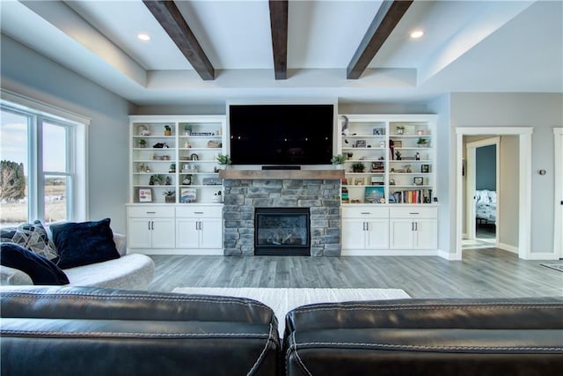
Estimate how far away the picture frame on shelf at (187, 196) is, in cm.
500.8
